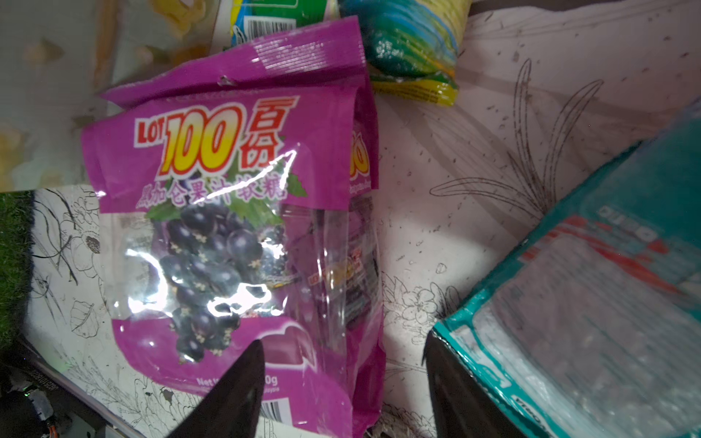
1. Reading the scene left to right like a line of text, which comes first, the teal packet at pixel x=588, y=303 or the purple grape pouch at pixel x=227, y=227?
The purple grape pouch
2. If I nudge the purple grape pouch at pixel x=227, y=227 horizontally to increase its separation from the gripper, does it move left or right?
Left
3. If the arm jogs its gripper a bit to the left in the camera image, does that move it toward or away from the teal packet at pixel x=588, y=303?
Away from
